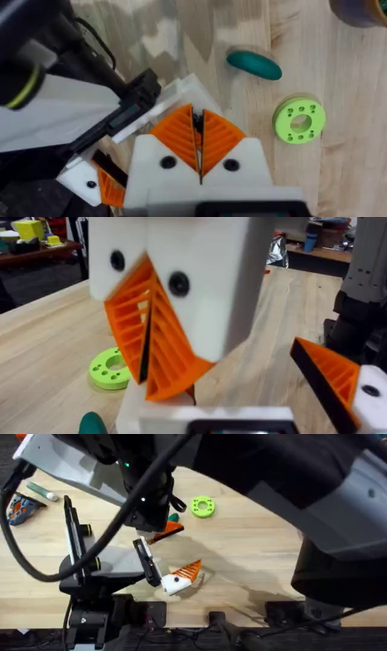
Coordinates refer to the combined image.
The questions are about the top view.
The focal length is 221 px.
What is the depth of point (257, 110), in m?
0.397
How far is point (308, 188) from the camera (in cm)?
47.4
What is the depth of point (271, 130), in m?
0.414
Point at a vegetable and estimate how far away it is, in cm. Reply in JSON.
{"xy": [254, 64], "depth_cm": 33.2}
